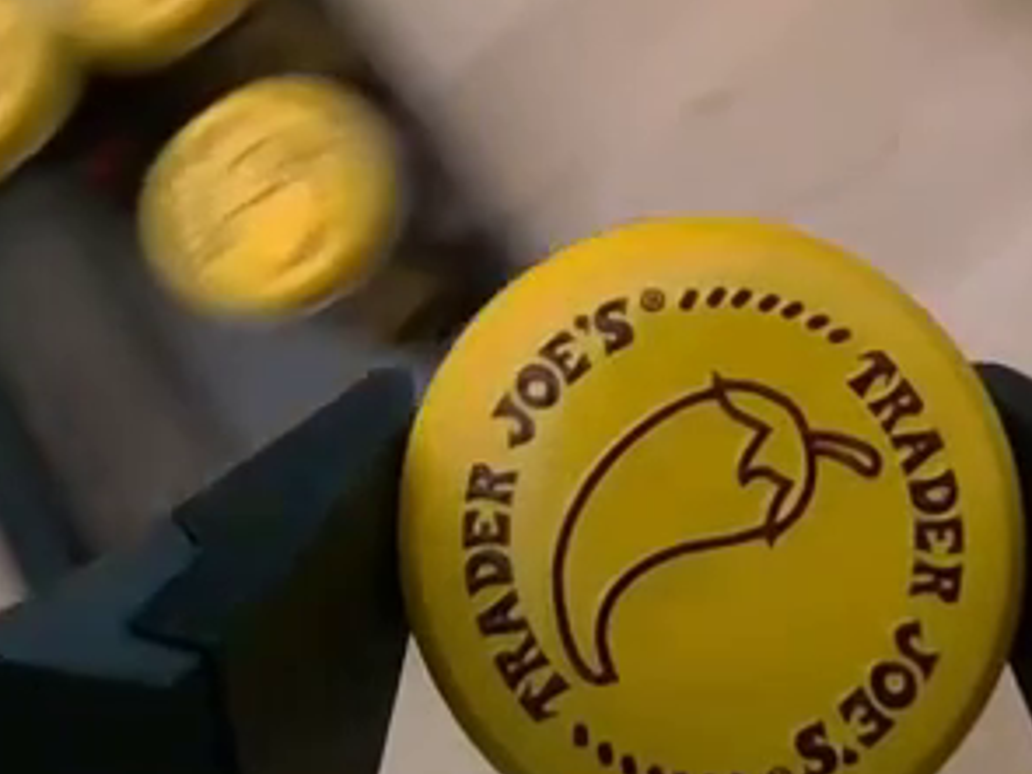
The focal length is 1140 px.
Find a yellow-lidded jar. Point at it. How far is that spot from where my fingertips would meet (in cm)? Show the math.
Where the fingertips would meet: at (678, 434), depth ≈ 11.0 cm
Yellow-lidded jar: at (711, 537), depth ≈ 8.3 cm
Forward = object depth - fingertip depth = 8.3 - 11.0 = -2.7 cm
Right of the fingertips ≈ 0.0 cm
Down from the fingertips ≈ 0.3 cm
Straight-line distance = √(forward² + right² + down²) = √((-2.7)² + 0.0² + 0.3²) = 2.7 cm
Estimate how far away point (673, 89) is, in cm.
34.9
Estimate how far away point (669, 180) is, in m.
0.34
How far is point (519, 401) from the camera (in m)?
0.09
